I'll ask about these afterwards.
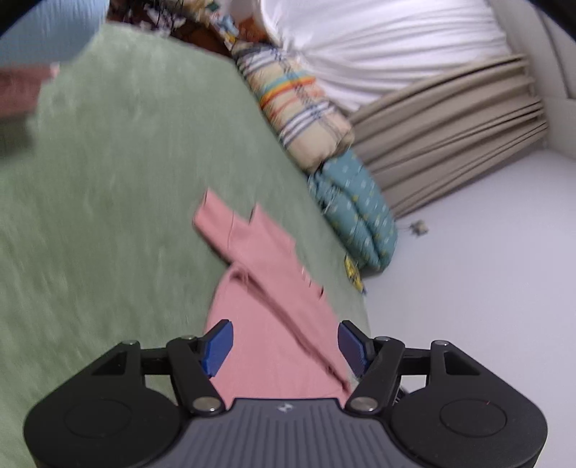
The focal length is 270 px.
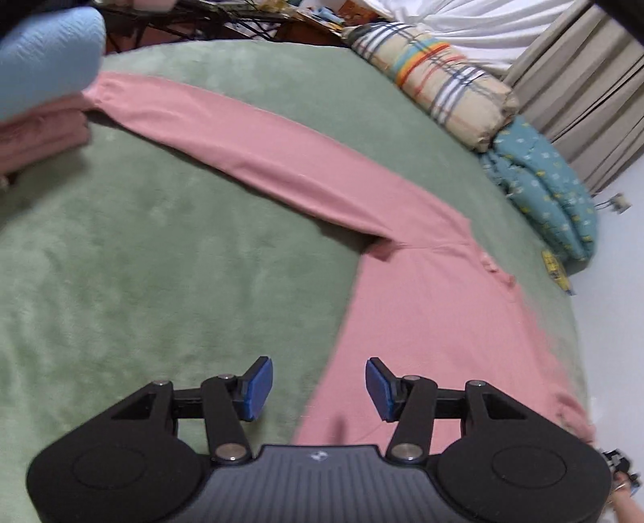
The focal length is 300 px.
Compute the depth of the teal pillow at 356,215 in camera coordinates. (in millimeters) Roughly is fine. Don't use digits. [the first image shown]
One thousand three hundred eighty-five millimetres
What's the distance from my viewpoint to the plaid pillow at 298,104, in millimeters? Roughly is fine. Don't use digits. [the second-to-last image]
One thousand one hundred nineteen millimetres
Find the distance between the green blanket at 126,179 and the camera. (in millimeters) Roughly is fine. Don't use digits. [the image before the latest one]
Two hundred forty-eight millimetres
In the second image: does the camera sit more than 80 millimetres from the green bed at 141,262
Yes
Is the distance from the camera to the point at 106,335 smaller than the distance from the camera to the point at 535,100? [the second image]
Yes
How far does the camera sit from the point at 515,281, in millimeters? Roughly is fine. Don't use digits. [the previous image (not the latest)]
Nine hundred seventy-six millimetres
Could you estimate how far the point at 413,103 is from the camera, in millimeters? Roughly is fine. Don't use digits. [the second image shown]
Nine hundred twenty-five millimetres
